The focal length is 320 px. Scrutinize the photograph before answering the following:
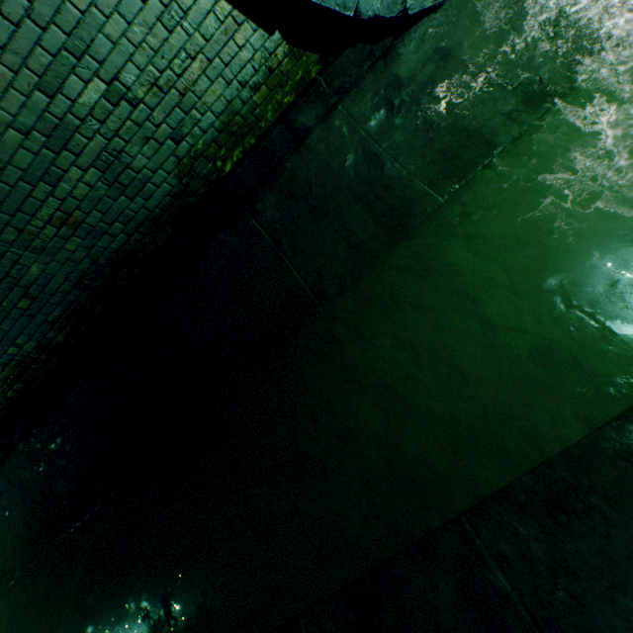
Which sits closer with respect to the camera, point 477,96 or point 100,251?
point 477,96

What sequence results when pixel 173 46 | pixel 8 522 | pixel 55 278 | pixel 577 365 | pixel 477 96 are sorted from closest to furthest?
pixel 577 365
pixel 173 46
pixel 477 96
pixel 55 278
pixel 8 522

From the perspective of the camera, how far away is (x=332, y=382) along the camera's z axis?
254cm

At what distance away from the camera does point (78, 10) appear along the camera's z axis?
6.15ft

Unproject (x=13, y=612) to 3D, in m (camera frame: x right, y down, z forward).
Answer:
(-3.60, 3.51, 3.75)

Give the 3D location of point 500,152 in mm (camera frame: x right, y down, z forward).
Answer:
(1344, -1193, 2307)

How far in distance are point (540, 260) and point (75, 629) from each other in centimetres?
530

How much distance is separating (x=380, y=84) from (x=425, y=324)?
6.93ft

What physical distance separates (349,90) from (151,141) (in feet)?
5.71

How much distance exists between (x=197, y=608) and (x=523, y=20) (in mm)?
5278

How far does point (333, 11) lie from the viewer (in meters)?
2.47

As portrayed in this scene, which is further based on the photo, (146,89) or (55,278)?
(55,278)

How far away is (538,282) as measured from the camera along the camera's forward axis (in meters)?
2.02

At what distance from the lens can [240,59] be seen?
2.41 meters

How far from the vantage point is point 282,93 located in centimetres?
271

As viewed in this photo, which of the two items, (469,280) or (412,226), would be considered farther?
(412,226)

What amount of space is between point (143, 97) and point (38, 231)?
1.39 metres

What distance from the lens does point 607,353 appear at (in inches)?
68.6

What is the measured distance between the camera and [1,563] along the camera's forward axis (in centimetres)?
395

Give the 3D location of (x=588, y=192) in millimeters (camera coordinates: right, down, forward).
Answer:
(1747, -796, 2029)

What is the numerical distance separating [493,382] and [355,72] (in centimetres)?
277

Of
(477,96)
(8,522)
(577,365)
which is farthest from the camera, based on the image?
(8,522)

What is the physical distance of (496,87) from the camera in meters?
2.43
